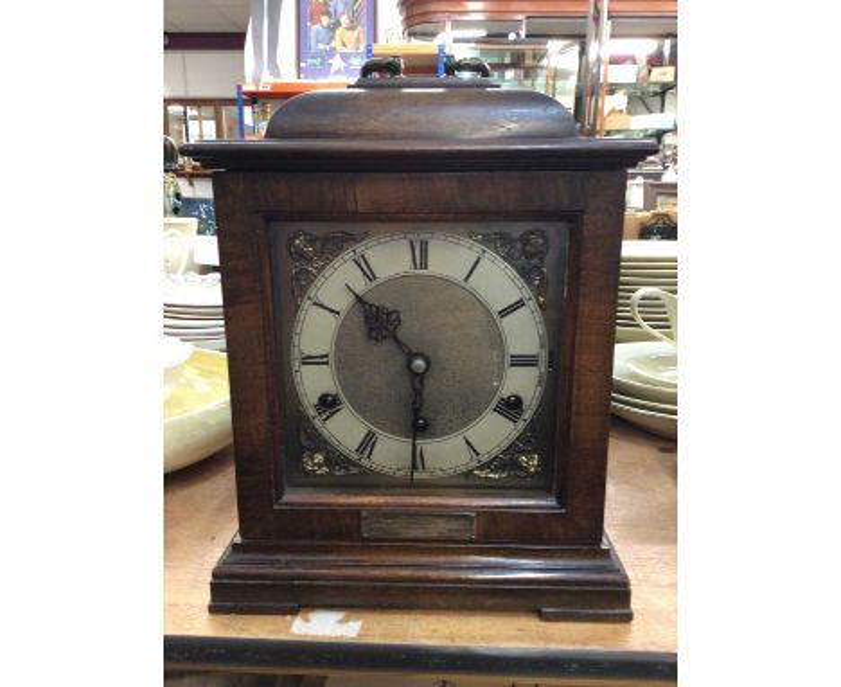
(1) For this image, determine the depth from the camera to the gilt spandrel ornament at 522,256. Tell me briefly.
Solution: Somewhere near 0.508m.
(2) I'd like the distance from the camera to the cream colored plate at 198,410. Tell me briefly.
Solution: Around 0.602m.
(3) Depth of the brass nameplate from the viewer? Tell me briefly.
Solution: 0.524m or so.
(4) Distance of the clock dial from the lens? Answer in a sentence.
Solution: That's 0.517m.
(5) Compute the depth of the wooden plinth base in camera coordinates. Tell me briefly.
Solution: About 0.517m from the camera.
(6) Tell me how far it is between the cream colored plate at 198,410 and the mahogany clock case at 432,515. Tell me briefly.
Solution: Approximately 0.178m.
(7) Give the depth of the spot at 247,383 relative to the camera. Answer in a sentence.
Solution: I'd estimate 0.513m.
